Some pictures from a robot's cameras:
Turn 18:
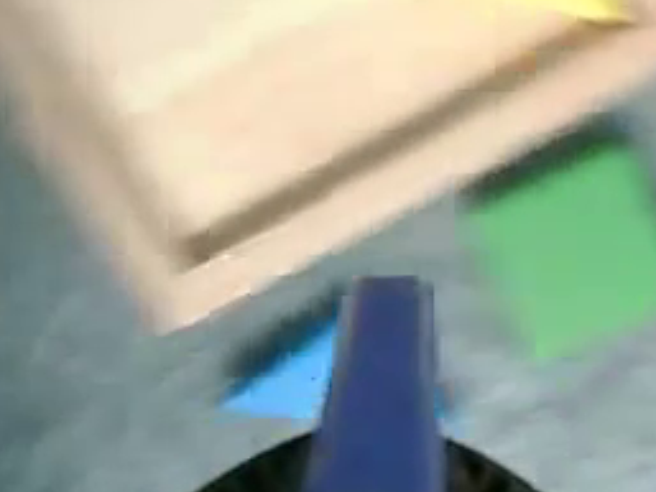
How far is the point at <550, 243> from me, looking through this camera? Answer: 8.8 inches
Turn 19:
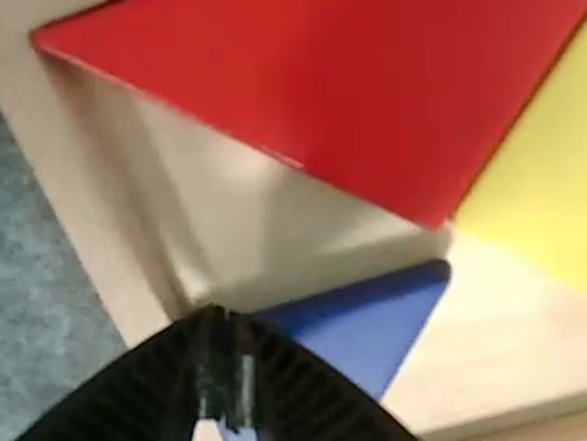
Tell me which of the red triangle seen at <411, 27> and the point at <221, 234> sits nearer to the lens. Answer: The red triangle seen at <411, 27>
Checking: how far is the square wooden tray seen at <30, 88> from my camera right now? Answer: 4.1 inches
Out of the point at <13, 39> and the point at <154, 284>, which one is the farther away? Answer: The point at <154, 284>
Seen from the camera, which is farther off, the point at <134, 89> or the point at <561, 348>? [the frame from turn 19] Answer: The point at <561, 348>
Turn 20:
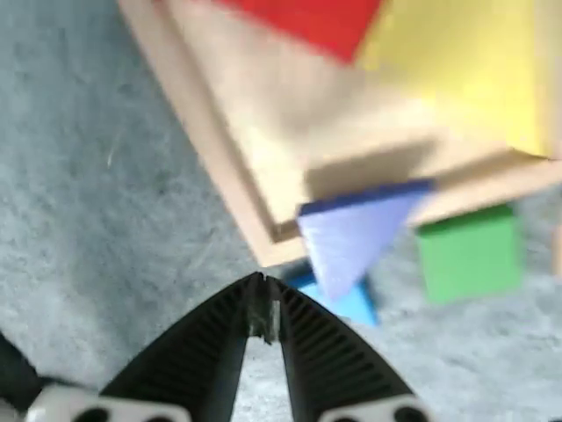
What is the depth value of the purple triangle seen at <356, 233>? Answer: 5.6 inches
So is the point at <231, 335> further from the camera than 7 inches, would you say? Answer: Nope
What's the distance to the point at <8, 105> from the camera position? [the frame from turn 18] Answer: 8.9 inches
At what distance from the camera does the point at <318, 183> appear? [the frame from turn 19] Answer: 4.7 inches
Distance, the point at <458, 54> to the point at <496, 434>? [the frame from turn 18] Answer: 3.3 inches
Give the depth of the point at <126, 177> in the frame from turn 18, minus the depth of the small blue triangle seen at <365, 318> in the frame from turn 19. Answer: 4.2 inches
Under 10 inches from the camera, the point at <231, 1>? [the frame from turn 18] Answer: Yep
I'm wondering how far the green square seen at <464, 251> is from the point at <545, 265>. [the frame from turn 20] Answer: 1.6 inches
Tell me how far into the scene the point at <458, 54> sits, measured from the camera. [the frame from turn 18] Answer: 8.7 inches
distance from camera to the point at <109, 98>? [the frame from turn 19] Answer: 4.4 inches
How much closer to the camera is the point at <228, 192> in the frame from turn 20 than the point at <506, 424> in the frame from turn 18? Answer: 3.9 inches
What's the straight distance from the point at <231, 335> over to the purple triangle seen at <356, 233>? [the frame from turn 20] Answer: 2.4 inches
